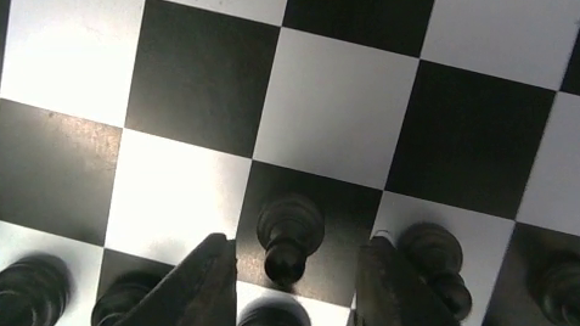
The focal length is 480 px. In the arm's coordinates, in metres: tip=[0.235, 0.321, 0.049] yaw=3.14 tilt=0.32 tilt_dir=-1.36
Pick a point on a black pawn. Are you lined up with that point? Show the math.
Black pawn: pixel (291, 224)
Where the gripper would land: (301, 261)
Error right in the image: about -0.003 m
Error up in the image: about 0.004 m
Image right, in the arm's axes = (cos(yaw), sin(yaw)) = (cos(3.14), sin(3.14)) = (-1.000, 0.002)
Image up, in the arm's axes = (-sin(yaw), cos(yaw)) = (-0.002, -1.000)
Move = error right * image right + error up * image up = -0.003 * (-1.000, 0.002) + 0.004 * (-0.002, -1.000) = (0.003, -0.004) m
New position = tip + move = (0.235, 0.321) + (0.003, -0.004) = (0.238, 0.317) m
Distance to move = sqrt(0.003^2 + (-0.004)^2) = 0.005 m
Lined up (within 0.02 m)? 0.005 < 0.02, so yes
